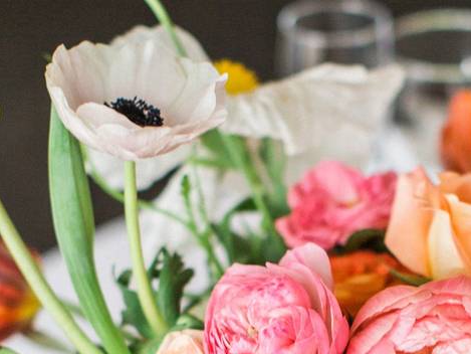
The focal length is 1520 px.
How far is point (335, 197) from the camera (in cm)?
77.9
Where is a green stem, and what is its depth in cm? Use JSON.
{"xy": [42, 283], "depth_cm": 64.7}
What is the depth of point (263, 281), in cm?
62.5
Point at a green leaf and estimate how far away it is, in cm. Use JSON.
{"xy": [81, 239], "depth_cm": 66.0}
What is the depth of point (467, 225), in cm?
67.9
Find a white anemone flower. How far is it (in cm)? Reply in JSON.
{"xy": [135, 97], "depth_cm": 64.0}
